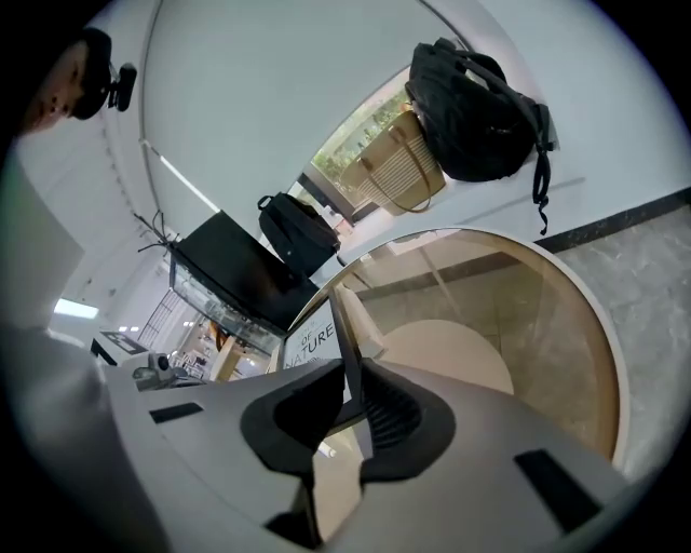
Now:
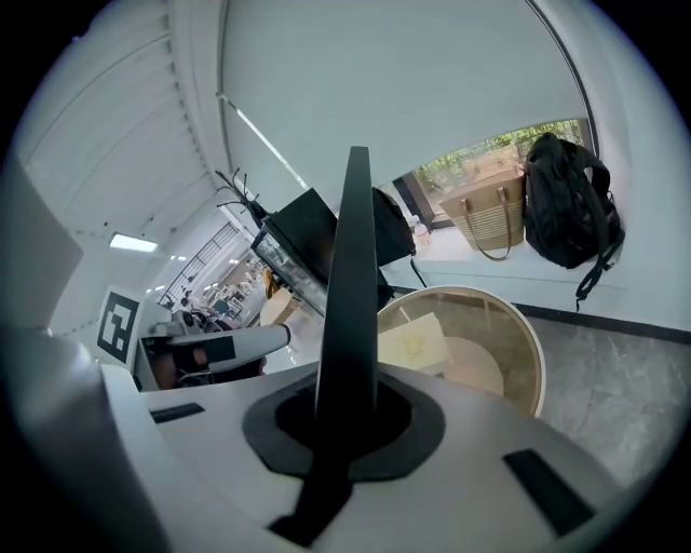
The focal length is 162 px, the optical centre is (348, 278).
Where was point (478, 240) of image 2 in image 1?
[395, 199]
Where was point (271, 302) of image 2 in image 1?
[220, 354]
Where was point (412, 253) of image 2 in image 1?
[336, 247]
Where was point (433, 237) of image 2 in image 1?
[357, 227]
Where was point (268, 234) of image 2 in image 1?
[178, 266]
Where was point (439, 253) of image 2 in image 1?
[364, 235]
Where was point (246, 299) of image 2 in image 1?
[208, 362]
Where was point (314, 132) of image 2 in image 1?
[219, 156]
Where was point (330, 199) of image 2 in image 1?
[247, 224]
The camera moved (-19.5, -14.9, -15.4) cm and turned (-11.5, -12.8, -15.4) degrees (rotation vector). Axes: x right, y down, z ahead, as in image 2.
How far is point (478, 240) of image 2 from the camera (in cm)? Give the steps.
Same point in image 1: (395, 199)
Lens distortion: too large to triangulate
Estimated depth ≈ 57.2 cm
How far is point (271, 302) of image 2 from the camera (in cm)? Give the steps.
Same point in image 1: (220, 354)
Lens distortion: too large to triangulate
Estimated depth ≈ 218.6 cm
